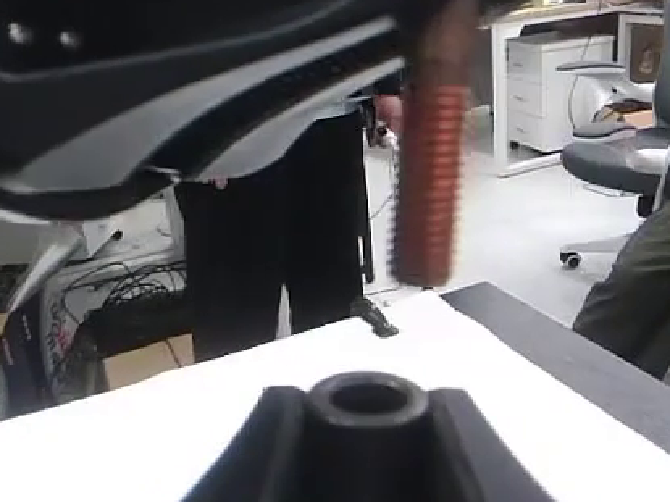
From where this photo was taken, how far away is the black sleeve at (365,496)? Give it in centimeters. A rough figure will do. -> Approximately 11 centimeters.
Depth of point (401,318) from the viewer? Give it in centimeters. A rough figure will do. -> Estimated at 80 centimeters.
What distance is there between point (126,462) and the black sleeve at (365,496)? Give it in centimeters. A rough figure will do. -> It comes to 56 centimeters.
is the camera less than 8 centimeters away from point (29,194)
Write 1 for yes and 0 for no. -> 0
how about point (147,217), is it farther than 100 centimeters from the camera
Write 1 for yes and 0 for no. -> 1
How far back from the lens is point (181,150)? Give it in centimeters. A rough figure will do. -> 12 centimeters or so.
